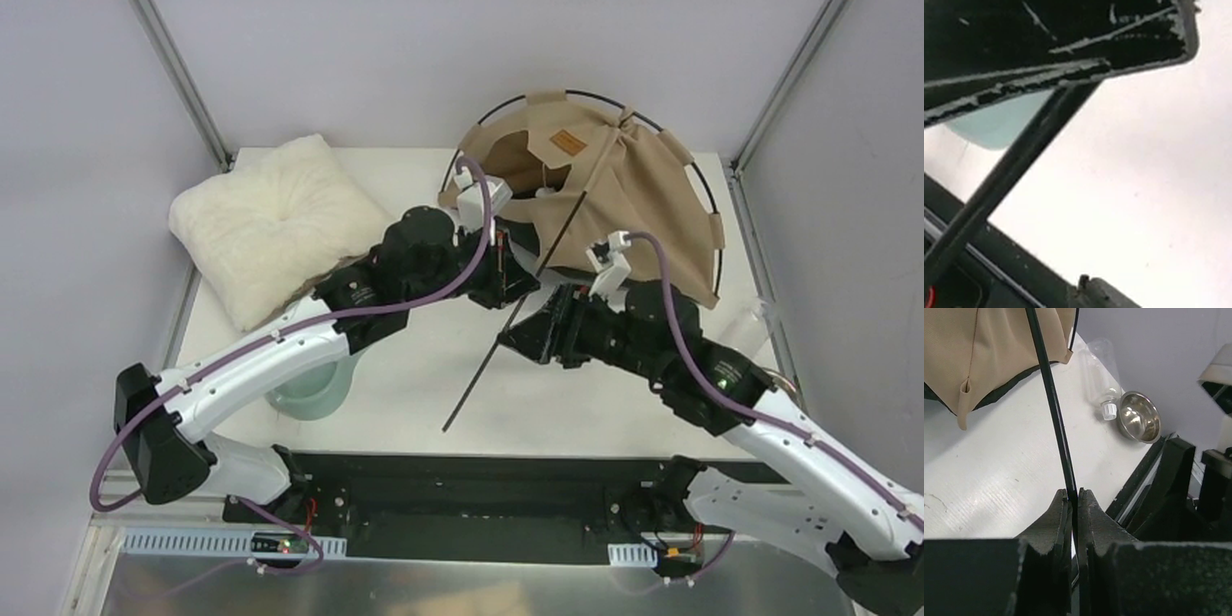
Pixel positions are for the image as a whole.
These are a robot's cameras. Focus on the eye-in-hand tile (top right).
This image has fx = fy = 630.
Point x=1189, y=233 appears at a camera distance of 418 millimeters.
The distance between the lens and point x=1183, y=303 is 409 millimeters.
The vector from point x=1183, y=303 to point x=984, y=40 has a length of 340 millimeters.
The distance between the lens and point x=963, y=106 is 104 millimeters.
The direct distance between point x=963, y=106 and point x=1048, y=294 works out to 396 millimeters.
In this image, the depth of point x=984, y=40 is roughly 99 millimeters.
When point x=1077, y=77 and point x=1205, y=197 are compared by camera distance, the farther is point x=1205, y=197.
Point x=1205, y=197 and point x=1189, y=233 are 25 millimeters apart.
